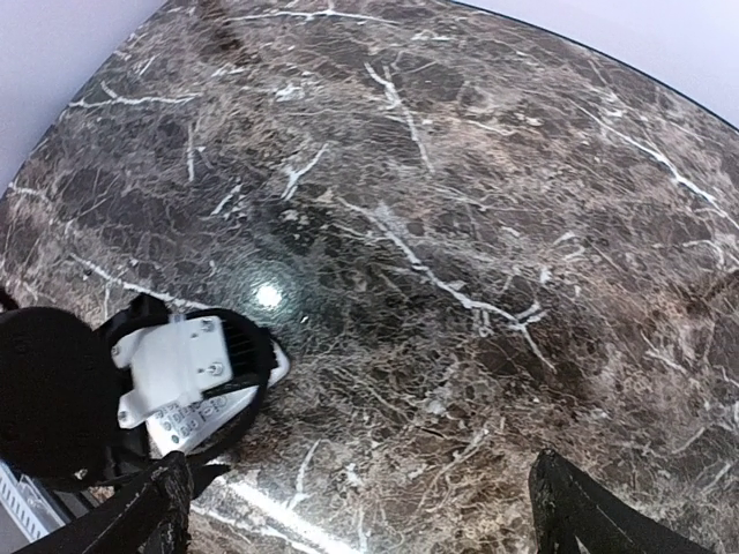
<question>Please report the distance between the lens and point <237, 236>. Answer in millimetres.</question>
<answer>Roughly 344 millimetres from the viewpoint.</answer>
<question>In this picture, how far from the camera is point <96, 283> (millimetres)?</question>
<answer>That's 351 millimetres.</answer>
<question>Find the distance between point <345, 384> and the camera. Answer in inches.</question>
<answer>The depth is 11.4 inches.</answer>
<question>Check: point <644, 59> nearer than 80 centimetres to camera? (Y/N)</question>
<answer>Y.</answer>
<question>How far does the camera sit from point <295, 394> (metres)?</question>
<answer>The camera is 0.292 metres from point <295, 394>.</answer>
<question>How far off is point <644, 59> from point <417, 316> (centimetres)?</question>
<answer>Looks like 45.2 centimetres.</answer>
